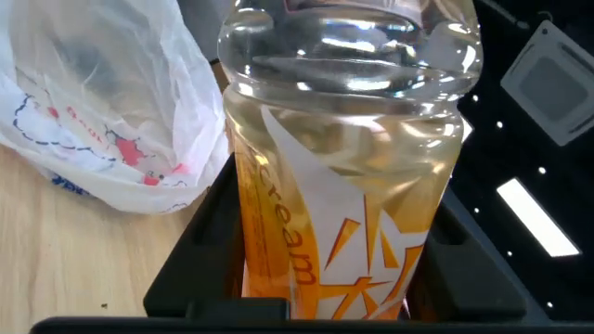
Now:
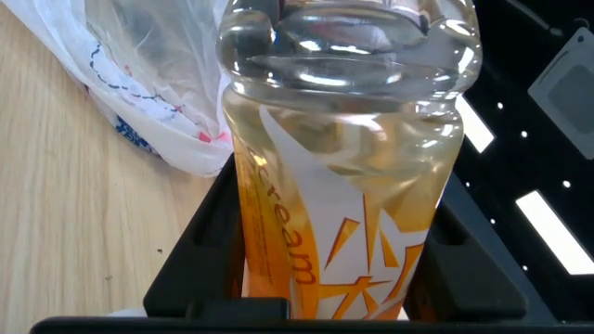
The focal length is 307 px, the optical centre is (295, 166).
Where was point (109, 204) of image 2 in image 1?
[39, 269]
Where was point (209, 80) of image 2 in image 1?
[165, 109]
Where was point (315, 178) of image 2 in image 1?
moved
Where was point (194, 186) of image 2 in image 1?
[152, 225]
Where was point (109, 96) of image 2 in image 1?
[36, 155]
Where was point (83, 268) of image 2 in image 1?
out of view
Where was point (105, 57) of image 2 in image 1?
[33, 111]
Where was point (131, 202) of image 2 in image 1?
[69, 260]
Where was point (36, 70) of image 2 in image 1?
out of view
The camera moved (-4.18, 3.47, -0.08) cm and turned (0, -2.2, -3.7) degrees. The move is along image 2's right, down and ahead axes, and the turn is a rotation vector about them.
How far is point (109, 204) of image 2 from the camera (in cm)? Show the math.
Match in image 1: (39, 269)
Lens distortion: small
Without the rotation = (39, 269) rotated by (0, 2.2, 3.7) degrees = (53, 250)
Shift in x = 53 − 109 = -56 px
Pixels from centre = 53 − 295 = -242 px
Depth = (focal length × move right − pixels from centre × move ahead) ÷ shift = (307 × (-4.18) − (-242) × (-0.08)) ÷ (-56) = (-1283.26 − 19.36) ÷ (-56) = -1302.62 ÷ (-56) = 23.3 cm
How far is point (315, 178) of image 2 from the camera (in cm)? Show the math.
Match in image 1: it moved, so can't triangulate
Estimated depth ≈ 7.2 cm
